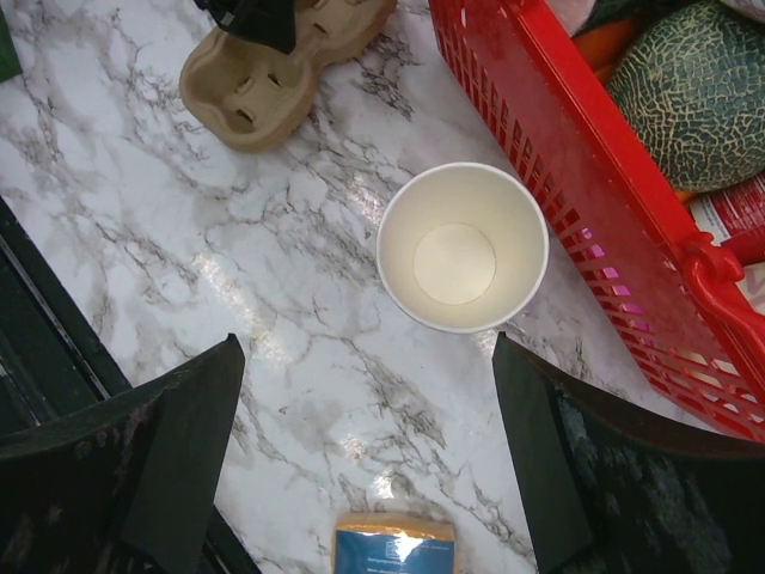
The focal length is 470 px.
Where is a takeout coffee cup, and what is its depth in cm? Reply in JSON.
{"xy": [463, 242], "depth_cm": 34.4}
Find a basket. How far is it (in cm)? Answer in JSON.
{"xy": [658, 275], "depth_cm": 25.1}
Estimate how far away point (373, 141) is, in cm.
45.5
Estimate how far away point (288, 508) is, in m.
0.436
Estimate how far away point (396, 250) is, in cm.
28.7
